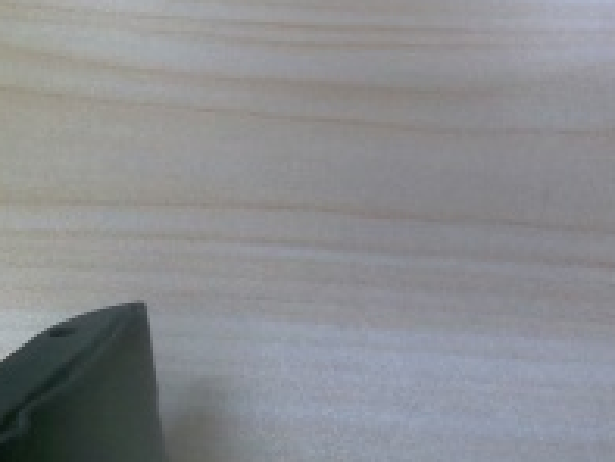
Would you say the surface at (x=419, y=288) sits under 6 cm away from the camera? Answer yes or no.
No
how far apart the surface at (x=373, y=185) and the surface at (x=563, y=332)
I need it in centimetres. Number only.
4.1
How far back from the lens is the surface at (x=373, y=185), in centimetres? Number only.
11.9
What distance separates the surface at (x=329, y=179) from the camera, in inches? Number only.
4.8
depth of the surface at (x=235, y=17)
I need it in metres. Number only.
0.144
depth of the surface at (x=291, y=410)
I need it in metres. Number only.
0.101
